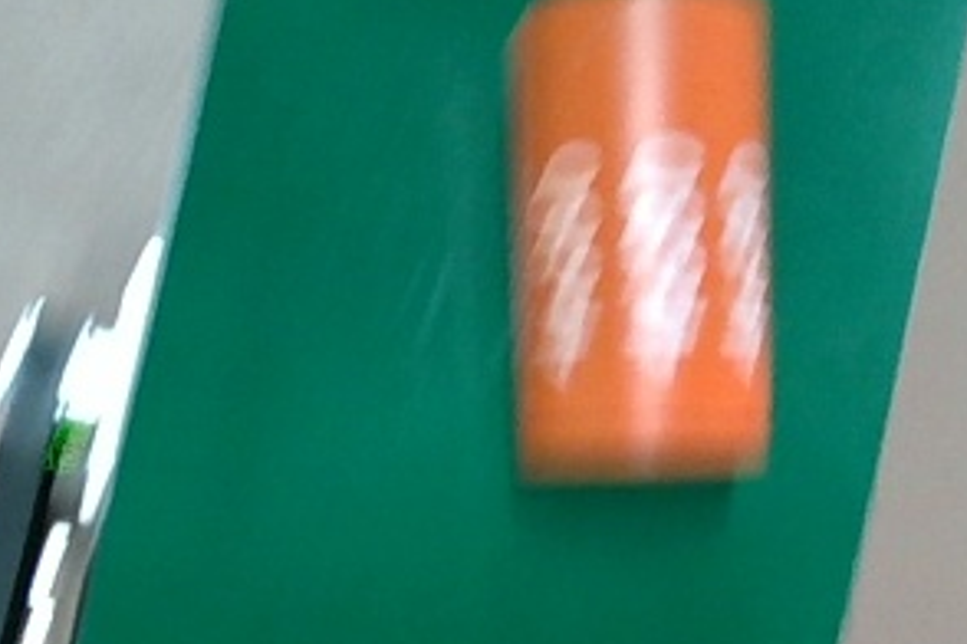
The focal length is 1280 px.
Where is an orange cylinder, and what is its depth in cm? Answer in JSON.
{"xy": [639, 64], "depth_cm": 22.5}
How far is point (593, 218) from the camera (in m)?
0.229
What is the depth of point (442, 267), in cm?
24.5
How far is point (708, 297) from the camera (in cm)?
22.8
